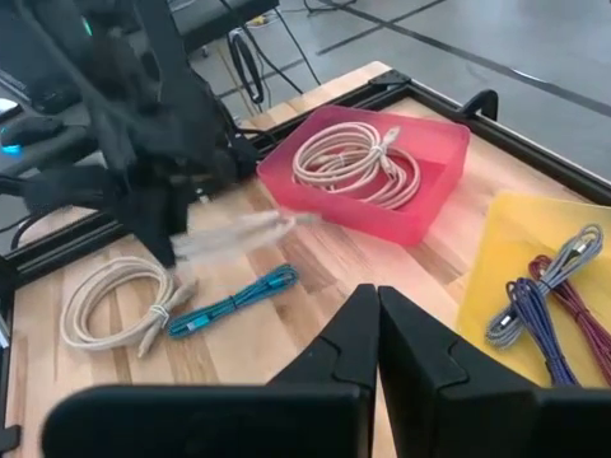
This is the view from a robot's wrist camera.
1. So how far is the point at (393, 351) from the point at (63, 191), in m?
Around 0.317 meters, point to point.
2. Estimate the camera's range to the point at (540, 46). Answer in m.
I'd say 2.489 meters.
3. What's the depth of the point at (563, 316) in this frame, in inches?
15.6 inches or so.
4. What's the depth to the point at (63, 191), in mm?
I'd say 325 millimeters.
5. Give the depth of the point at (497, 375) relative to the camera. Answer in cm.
The depth is 6.0 centimeters.
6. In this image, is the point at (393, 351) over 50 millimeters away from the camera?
Yes
